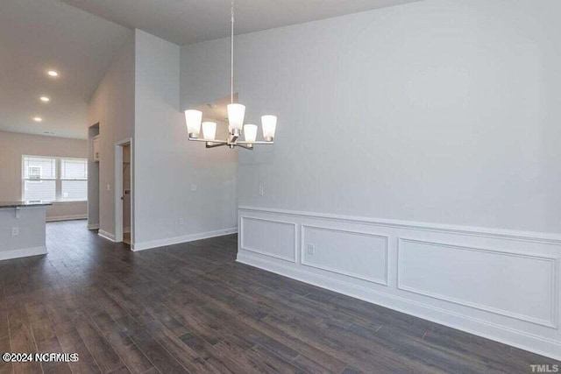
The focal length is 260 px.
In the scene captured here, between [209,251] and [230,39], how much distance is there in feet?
11.9

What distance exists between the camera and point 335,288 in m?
3.09

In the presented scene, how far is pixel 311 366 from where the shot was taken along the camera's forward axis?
1.84m

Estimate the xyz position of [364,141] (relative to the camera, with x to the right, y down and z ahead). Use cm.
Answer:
(91, -49, 285)

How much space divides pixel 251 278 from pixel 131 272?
5.57ft

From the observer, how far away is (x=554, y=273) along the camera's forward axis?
1.98 meters

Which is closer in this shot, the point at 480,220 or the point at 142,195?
the point at 480,220

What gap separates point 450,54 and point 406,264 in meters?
1.99

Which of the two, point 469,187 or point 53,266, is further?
point 53,266

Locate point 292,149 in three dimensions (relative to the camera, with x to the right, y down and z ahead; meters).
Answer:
(0.16, -0.50, 3.48)

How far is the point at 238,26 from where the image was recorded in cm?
376

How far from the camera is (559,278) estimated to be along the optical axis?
1.96 m

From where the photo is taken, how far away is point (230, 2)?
10.6 ft

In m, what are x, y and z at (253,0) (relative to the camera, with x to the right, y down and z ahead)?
(-0.31, -2.17, 3.06)

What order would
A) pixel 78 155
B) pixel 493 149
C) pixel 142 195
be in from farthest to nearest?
1. pixel 78 155
2. pixel 142 195
3. pixel 493 149

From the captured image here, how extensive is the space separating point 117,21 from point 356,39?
3982 millimetres

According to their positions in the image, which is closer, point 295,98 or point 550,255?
point 550,255

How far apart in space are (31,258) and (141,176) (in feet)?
6.94

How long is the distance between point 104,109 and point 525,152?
23.9 feet

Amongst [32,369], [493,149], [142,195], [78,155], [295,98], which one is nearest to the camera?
[32,369]

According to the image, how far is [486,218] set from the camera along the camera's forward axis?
2215 mm

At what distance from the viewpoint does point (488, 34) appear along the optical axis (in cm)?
218

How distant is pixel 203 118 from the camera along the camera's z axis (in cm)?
578
